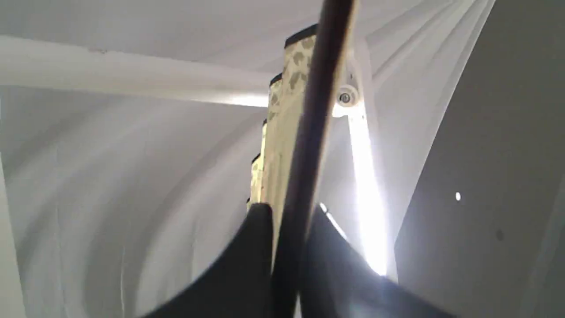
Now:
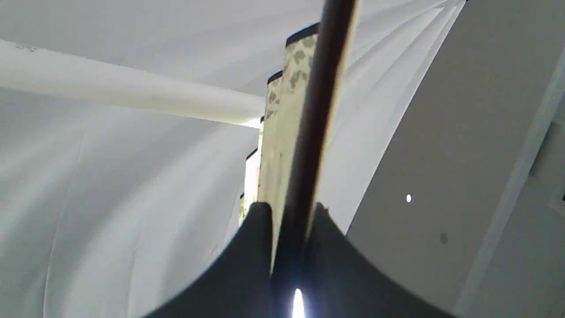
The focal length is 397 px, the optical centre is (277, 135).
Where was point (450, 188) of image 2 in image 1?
[503, 183]
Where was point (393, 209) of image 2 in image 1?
[445, 209]
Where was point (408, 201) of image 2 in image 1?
[457, 200]
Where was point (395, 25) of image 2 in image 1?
[430, 17]
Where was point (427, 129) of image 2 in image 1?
[471, 124]
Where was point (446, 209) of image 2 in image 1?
[501, 206]
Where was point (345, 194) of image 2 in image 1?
[395, 194]
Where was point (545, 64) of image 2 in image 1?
out of view
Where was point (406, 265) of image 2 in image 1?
[464, 268]
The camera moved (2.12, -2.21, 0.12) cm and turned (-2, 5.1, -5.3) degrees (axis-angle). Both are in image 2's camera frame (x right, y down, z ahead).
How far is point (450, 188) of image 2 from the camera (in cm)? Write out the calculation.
Same point in image 1: (503, 183)
Lens distortion: small
With the camera's turn undone = (503, 183) rotated by (2, -5.1, 5.3) degrees = (453, 185)
Parallax in x = 453 − 450 = 3 px, too small to triangulate
Depth ≈ 326.4 cm
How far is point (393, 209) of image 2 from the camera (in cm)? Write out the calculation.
Same point in image 1: (445, 209)
Lens distortion: small
With the camera's turn undone = (445, 209) rotated by (2, -5.1, 5.3) degrees = (397, 206)
Parallax in x = 397 − 393 = 4 px, too small to triangulate
Depth ≈ 361.8 cm
